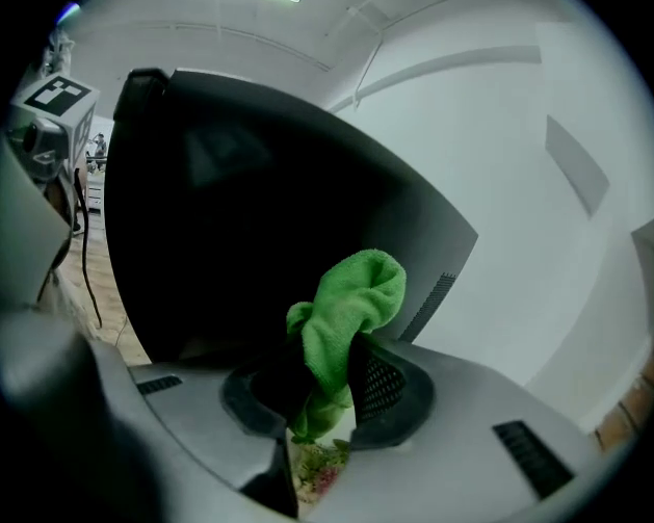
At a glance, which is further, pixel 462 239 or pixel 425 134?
pixel 425 134

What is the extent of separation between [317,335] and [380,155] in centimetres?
12.6

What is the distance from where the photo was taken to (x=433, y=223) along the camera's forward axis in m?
0.14

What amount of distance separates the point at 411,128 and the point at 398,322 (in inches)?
33.70

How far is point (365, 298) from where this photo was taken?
0.326ft

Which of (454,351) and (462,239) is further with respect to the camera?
(454,351)

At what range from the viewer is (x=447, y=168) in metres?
0.43

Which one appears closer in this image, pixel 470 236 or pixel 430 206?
pixel 430 206

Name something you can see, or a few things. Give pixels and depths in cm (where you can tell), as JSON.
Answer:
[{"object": "dark fridge", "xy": [236, 206]}, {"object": "cloth", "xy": [349, 304], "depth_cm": 9.7}]

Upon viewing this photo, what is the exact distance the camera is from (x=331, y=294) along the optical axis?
0.11 metres

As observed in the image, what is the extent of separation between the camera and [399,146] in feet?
2.01

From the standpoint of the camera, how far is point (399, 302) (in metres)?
0.10

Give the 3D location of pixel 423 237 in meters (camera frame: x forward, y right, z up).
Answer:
(0.140, 0.096, 0.024)

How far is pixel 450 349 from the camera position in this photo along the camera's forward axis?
344 mm

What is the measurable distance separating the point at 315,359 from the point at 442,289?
225 millimetres

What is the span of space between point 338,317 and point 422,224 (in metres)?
0.12

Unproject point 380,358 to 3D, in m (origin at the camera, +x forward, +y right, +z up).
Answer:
(0.069, 0.026, -0.048)

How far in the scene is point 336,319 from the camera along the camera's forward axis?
0.309ft
